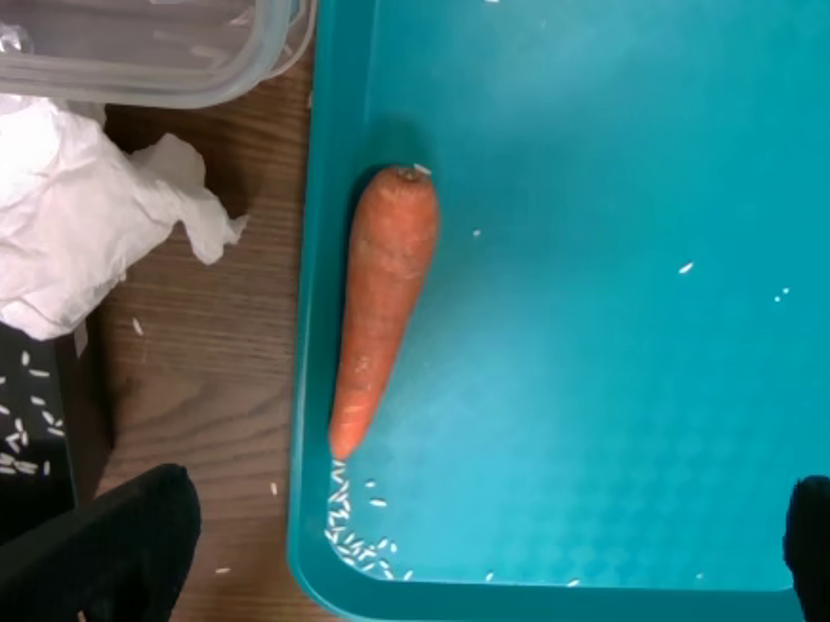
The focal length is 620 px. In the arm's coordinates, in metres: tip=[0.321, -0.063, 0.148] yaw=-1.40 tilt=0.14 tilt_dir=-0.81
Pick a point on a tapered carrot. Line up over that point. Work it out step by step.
Tapered carrot: pixel (397, 222)
Going straight down, the gripper lands at: (444, 220)
Gap right in the image ≈ -0.017 m
Gap up in the image ≈ 0.008 m
Image right, in the arm's axes = (cos(yaw), sin(yaw)) = (cos(-1.40), sin(-1.40)) = (0.170, -0.985)
Image up, in the arm's axes = (-sin(yaw), cos(yaw)) = (0.985, 0.170)
Move = gap right × image right + gap up × image up = -0.017 × (0.170, -0.985) + 0.008 × (0.985, 0.170) = (0.005, 0.018) m
Target = tip + move = (0.321, -0.063) + (0.005, 0.018) = (0.326, -0.045) m
Distance to move = √(0.005² + 0.018²) = 0.019 m
Already lined up (within 0.02 m)? 0.019 < 0.02, so yes
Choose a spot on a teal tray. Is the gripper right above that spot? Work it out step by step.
Teal tray: pixel (710, 115)
Going straight down, the gripper lands at: (444, 220)
Gap right in the image ≈ 0.099 m
Gap up in the image ≈ 0.039 m
Image right, in the arm's axes = (cos(yaw), sin(yaw)) = (cos(-1.40), sin(-1.40)) = (0.170, -0.985)
Image up, in the arm's axes = (-sin(yaw), cos(yaw)) = (0.985, 0.170)
Move = gap right × image right + gap up × image up = 0.099 × (0.170, -0.985) + 0.039 × (0.985, 0.170) = (0.055, -0.091) m
Target = tip + move = (0.321, -0.063) + (0.055, -0.091) = (0.376, -0.154) m
Distance to move = √(0.055² + (-0.091)²) = 0.106 m
Lined up (within 0.02 m)? 0.106 ≥ 0.02, so no
